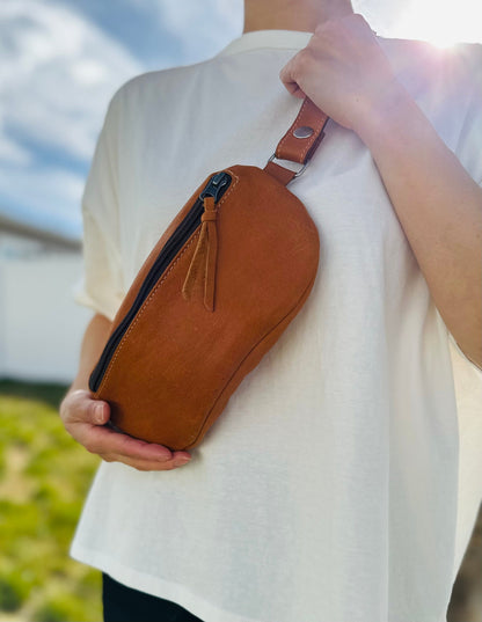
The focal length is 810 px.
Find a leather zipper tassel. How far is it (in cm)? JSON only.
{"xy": [204, 256], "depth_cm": 66.9}
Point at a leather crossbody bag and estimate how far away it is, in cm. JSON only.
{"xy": [211, 297], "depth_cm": 66.2}
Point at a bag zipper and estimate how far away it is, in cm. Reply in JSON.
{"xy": [161, 268], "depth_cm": 68.9}
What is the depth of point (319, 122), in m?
0.71
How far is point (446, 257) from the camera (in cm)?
64.6
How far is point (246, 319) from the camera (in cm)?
65.9
